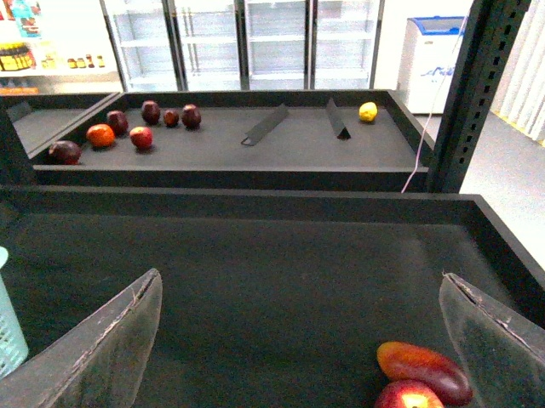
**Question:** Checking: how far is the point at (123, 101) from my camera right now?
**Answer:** That's 143 cm.

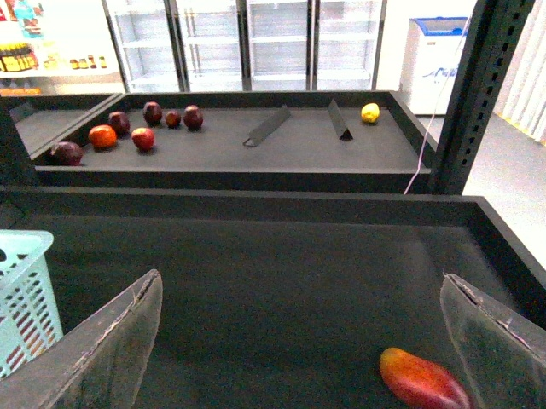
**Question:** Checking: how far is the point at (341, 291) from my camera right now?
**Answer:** That's 62 cm.

